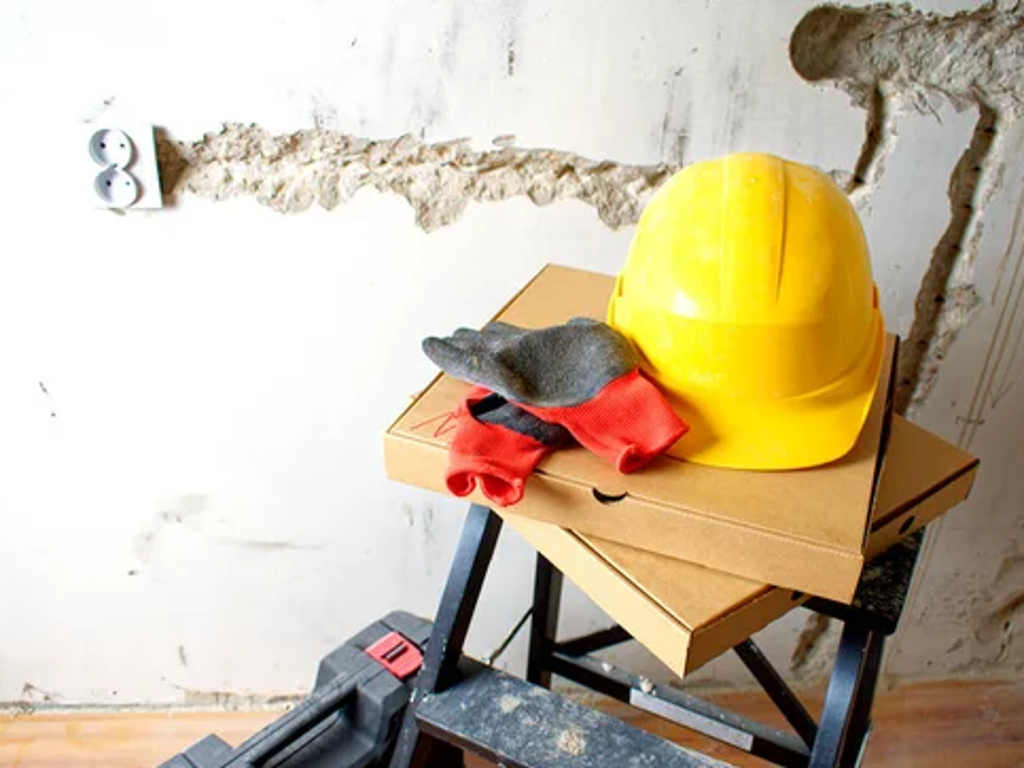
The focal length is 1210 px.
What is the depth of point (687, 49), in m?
1.092
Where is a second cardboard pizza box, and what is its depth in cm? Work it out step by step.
Pixel: (673, 491)
Edge pixels: (418, 397), (863, 537)
Size in the image = √((863 - 418)² + (537 - 397)²) = 467 px
True size ≈ 32.3 cm
Distance = focal length × true size / size in the image = 1210 × 32.3 / 467 = 83.7 cm
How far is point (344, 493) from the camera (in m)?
1.350
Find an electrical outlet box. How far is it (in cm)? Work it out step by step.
Pixel: (121, 166)
Edge pixels: (102, 124), (140, 208)
Size in the image = √((140 - 102)² + (208 - 124)²) = 92 px
True size ≈ 8.6 cm
Distance = focal length × true size / size in the image = 1210 × 8.6 / 92 = 113.1 cm
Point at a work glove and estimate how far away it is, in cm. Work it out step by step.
Pixel: (569, 385)
Edge pixels: (429, 338), (683, 433)
Size in the image = √((683 - 429)² + (433 - 338)²) = 271 px
True size ≈ 19.3 cm
Distance = focal length × true size / size in the image = 1210 × 19.3 / 271 = 86.2 cm
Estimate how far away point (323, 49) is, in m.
1.075
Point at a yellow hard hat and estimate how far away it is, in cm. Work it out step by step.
Pixel: (755, 312)
Edge pixels: (717, 160), (793, 467)
Size in the image = √((793 - 717)² + (467 - 160)²) = 316 px
True size ≈ 22.1 cm
Distance = focal length × true size / size in the image = 1210 × 22.1 / 316 = 84.6 cm
